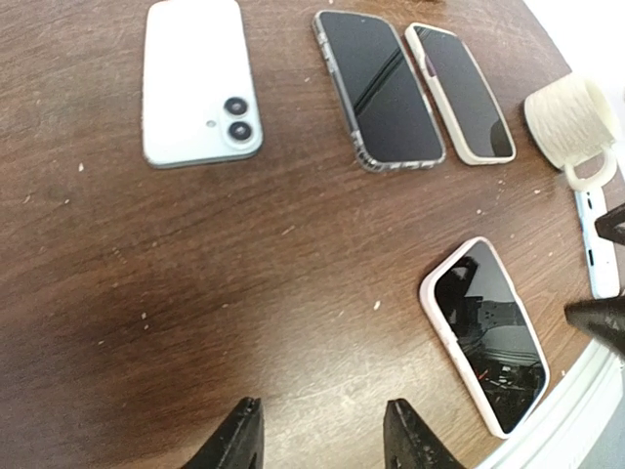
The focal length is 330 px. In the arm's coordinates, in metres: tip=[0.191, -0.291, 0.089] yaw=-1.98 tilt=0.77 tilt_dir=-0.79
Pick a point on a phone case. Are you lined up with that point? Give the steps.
Phone case: pixel (426, 292)
Going straight down, the gripper lands at: (274, 381)
Gap right in the picture ≈ 0.093 m
Gap up in the picture ≈ 0.051 m
Picture right, in the arm's axes = (cos(yaw), sin(yaw)) = (cos(-1.98), sin(-1.98)) = (-0.398, -0.917)
Picture up, in the arm's axes = (-sin(yaw), cos(yaw)) = (0.917, -0.398)
Move = gap right · picture right + gap up · picture up = 0.093 · (-0.398, -0.917) + 0.051 · (0.917, -0.398) = (0.010, -0.106) m
Target = tip + move = (0.191, -0.291) + (0.010, -0.106) = (0.201, -0.397) m
Length of the move = √(0.010² + (-0.106)²) = 0.106 m
Lined up (within 0.02 m)? 0.106 ≥ 0.02, so no
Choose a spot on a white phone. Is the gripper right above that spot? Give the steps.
White phone: pixel (463, 95)
Going straight down, the gripper lands at: (274, 381)
Gap right in the picture ≈ 0.151 m
Gap up in the picture ≈ 0.225 m
Picture right, in the arm's axes = (cos(yaw), sin(yaw)) = (cos(-1.98), sin(-1.98)) = (-0.398, -0.917)
Picture up, in the arm's axes = (-sin(yaw), cos(yaw)) = (0.917, -0.398)
Move = gap right · picture right + gap up · picture up = 0.151 · (-0.398, -0.917) + 0.225 · (0.917, -0.398) = (0.146, -0.228) m
Target = tip + move = (0.191, -0.291) + (0.146, -0.228) = (0.337, -0.519) m
Length of the move = √(0.146² + (-0.228)²) = 0.271 m
Lined up (within 0.02 m)? 0.271 ≥ 0.02, so no
